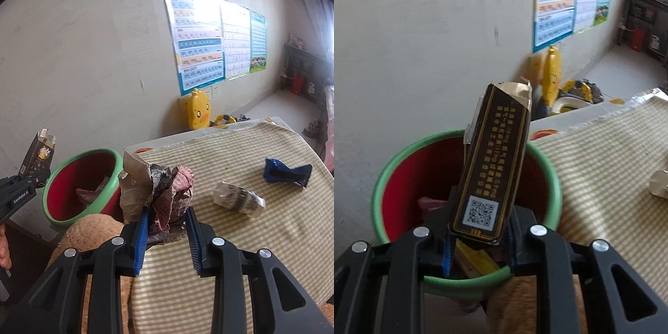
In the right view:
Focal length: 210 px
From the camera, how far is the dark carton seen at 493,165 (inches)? Around 3.4 inches.
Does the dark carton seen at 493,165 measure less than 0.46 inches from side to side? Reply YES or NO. NO.
